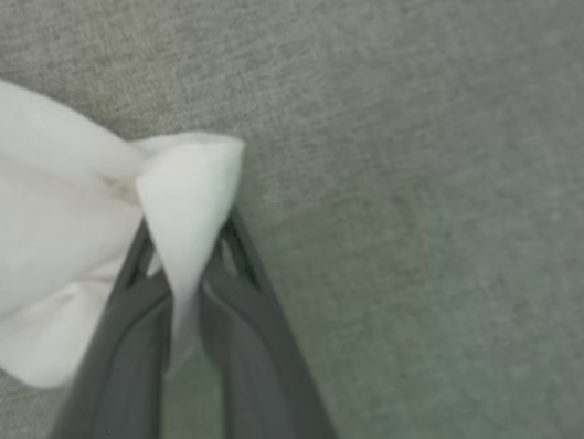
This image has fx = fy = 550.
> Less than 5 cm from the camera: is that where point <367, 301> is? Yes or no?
No.
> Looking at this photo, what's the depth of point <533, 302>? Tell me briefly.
11.6 cm from the camera.
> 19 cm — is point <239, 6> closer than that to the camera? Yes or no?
Yes.
